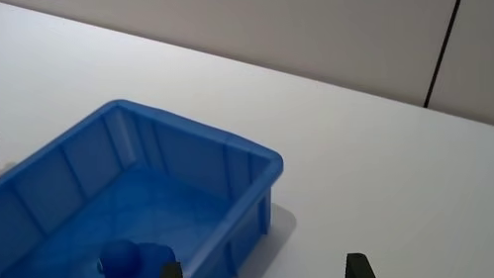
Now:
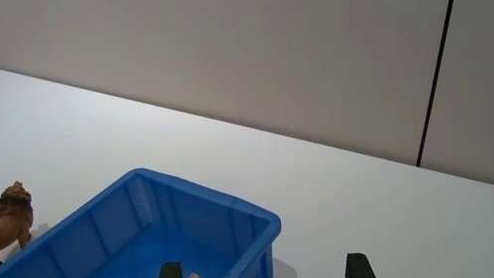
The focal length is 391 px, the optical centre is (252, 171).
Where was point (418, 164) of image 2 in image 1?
[425, 105]
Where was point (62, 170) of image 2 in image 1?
[32, 104]
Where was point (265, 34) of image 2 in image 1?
out of view
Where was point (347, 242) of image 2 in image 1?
[351, 187]
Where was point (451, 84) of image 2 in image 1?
[475, 13]
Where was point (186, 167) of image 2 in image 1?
[172, 103]
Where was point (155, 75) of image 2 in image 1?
[136, 0]
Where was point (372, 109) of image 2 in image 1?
[381, 41]
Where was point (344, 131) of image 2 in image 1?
[347, 67]
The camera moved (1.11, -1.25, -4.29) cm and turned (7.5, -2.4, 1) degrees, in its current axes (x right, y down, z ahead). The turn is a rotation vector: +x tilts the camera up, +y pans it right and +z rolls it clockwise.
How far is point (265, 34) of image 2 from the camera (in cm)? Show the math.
Match in image 1: out of view, so can't triangulate
Depth by eye ≈ 51.3 cm
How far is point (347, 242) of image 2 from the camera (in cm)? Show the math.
Match in image 1: (351, 187)
Lens distortion: small
Without the rotation = (351, 187) rotated by (-7.5, 2.4, -1) degrees = (371, 237)
Disparity in x = 371 - 347 = 24 px
Pixels from centre = 371 - 252 = 119 px
Depth = (focal length * move right - pixels from centre * move ahead) / disparity = (391 * 1.11 - 119 * (-4.29)) / 24 = (434.01 - (-510.51)) / 24 = 944.52 / 24 = 39.4 cm
